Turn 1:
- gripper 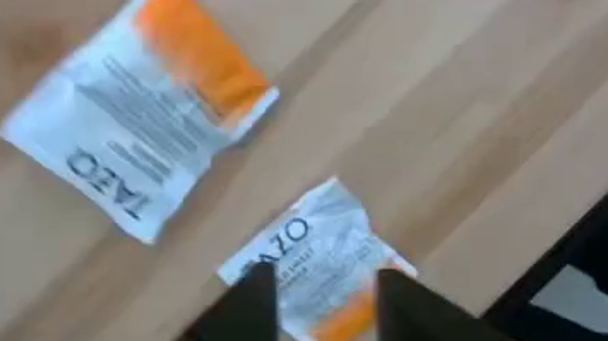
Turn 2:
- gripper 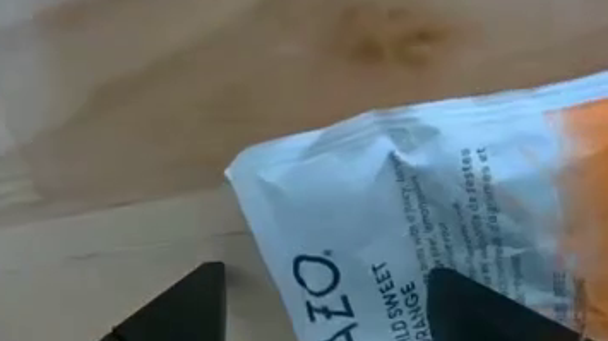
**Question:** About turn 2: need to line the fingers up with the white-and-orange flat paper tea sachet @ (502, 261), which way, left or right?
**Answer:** right

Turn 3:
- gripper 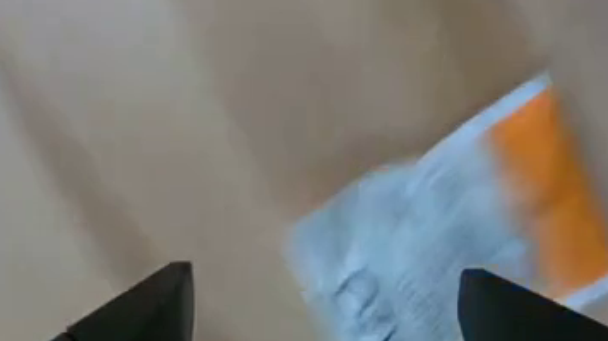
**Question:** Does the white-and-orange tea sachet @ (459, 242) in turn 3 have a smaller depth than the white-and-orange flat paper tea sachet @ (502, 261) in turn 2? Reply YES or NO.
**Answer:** NO

